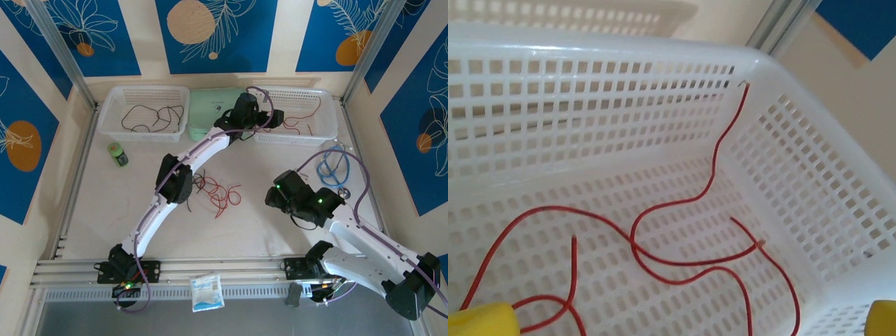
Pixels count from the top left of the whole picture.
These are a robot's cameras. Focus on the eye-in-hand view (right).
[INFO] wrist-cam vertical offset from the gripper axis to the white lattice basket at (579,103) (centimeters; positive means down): -2.1
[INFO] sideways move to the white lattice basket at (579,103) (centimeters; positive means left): 7.9
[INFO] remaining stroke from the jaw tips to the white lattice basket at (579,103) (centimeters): 18.2
